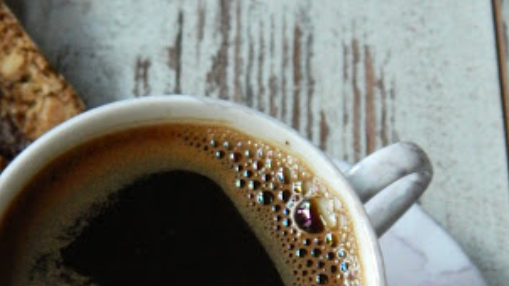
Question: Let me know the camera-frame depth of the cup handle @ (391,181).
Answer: About 0.338 metres.

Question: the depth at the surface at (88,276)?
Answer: Around 0.345 metres.

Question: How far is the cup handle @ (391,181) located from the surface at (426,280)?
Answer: Roughly 0.046 metres in a straight line.

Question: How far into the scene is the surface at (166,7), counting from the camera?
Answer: It's roughly 0.433 metres from the lens.

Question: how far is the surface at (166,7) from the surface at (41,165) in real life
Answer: Roughly 0.104 metres in a straight line.

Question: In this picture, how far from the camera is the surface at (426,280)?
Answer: Roughly 0.378 metres.

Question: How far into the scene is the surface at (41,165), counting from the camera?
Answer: Roughly 0.344 metres.

